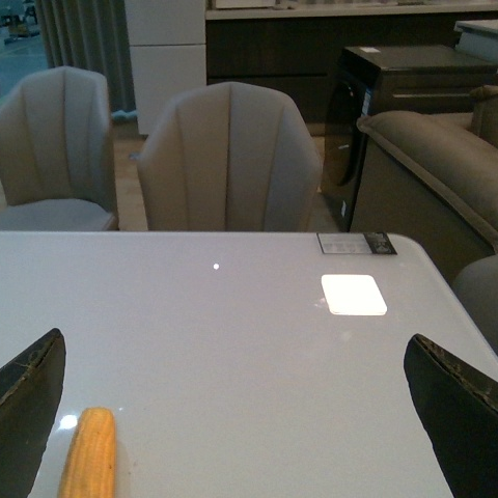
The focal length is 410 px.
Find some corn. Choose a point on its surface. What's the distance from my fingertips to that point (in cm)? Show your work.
Where the fingertips would meet: pixel (232, 346), depth ~ 10.0 cm
Corn: pixel (89, 457), depth ~ 37.8 cm
Ahead = object depth - fingertip depth = 37.8 - 10.0 = 27.8 cm
Right of the fingertips ~ -11.0 cm
Down from the fingertips ~ 16.4 cm
Distance = sqrt(ahead**2 + right**2 + down**2) = sqrt(27.8**2 + (-11.0)**2 + 16.4**2) = 34.1 cm
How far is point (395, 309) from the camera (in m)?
0.643
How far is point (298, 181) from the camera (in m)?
0.989
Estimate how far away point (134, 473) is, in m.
0.411
